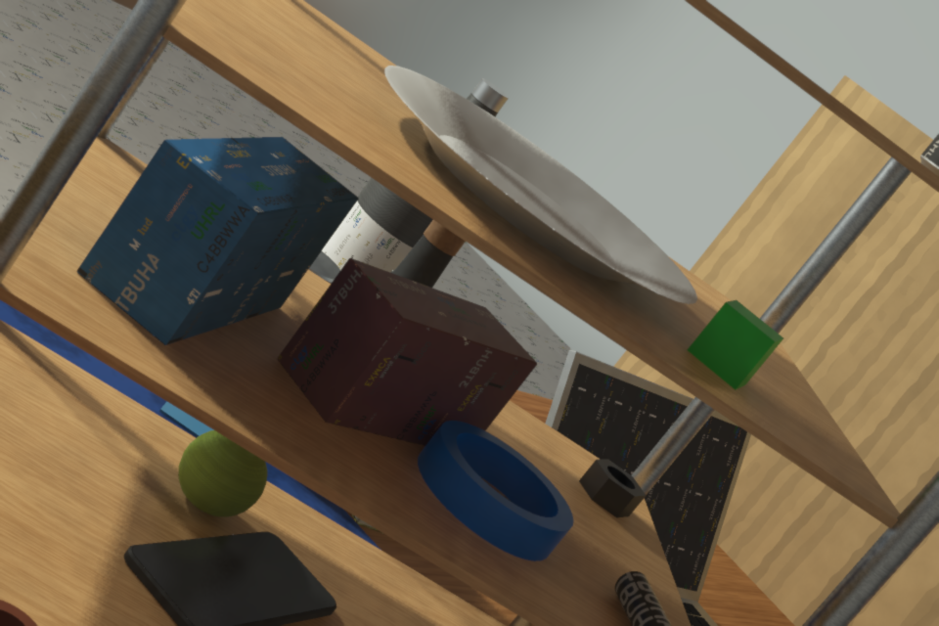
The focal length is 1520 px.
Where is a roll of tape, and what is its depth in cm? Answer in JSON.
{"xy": [486, 503], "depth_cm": 87.0}
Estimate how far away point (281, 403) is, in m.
0.854
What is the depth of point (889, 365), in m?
1.709
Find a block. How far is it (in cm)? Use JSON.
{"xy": [735, 343], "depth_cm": 84.2}
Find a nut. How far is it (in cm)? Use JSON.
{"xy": [612, 488], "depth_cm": 105.7}
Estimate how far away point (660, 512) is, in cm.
145.5
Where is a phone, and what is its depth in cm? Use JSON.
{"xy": [230, 581], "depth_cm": 97.0}
